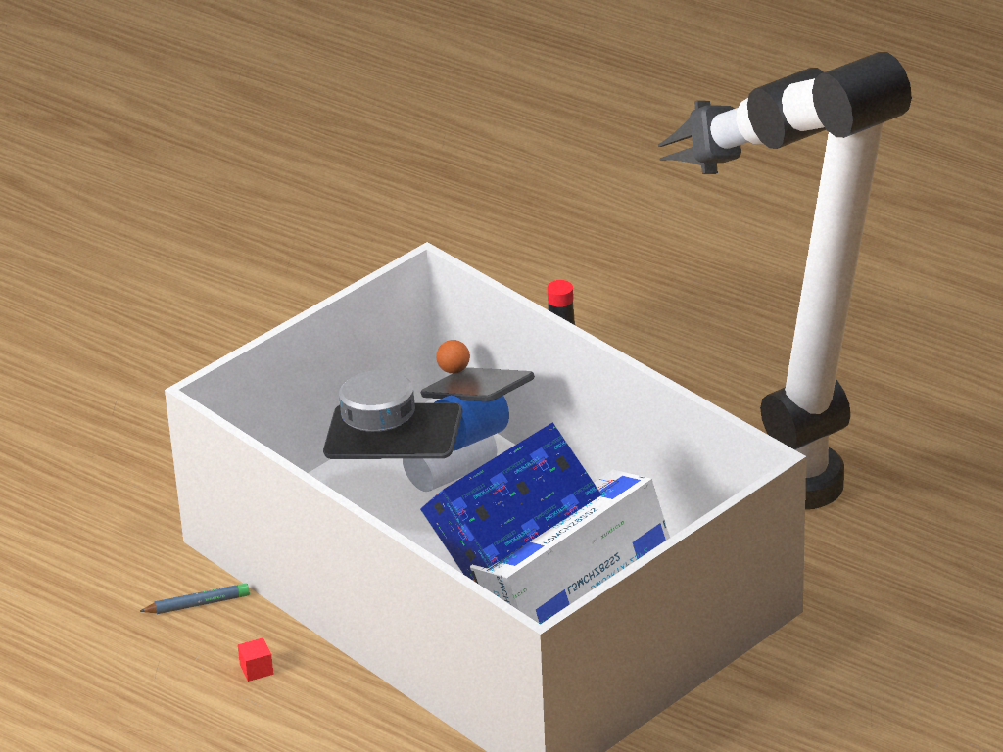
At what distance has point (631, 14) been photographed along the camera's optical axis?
15.471 feet

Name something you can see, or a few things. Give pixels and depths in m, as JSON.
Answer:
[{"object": "cube", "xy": [255, 659], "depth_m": 3.579}, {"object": "marker", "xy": [198, 598], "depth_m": 3.689}]

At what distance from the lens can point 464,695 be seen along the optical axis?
11.387 feet

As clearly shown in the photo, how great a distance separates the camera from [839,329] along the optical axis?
364.2cm

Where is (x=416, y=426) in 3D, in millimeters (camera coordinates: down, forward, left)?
(57, 3731, 96)

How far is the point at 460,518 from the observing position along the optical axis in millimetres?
3467

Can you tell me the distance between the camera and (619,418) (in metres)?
3.726

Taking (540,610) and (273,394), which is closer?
(540,610)

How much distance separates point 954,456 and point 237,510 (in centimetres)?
85.5

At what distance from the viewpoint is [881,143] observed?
173.83 inches

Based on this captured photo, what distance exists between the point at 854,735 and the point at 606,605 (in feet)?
1.075

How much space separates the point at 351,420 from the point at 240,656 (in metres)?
0.304

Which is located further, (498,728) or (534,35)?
(534,35)

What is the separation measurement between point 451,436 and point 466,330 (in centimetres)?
21.0

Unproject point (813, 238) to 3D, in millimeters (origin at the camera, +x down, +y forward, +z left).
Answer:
(-149, 3560, -339)

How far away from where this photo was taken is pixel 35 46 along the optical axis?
4707 millimetres

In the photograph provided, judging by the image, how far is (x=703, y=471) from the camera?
143.76 inches

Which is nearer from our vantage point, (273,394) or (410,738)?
(410,738)
